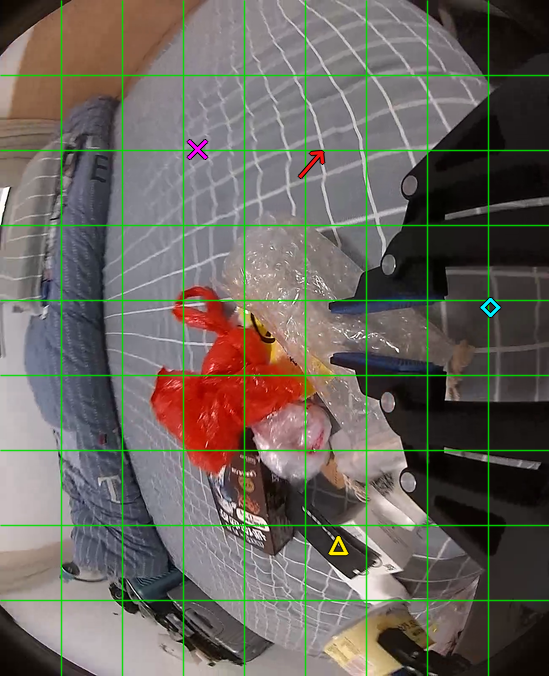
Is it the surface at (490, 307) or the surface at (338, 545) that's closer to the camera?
The surface at (490, 307) is nearer.
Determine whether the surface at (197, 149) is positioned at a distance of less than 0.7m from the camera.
Yes.
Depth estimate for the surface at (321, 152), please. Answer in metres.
The surface at (321, 152) sits about 0.187m away.
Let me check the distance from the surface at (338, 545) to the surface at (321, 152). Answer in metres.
0.341m
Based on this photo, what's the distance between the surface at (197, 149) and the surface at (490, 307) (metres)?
Around 0.382m.
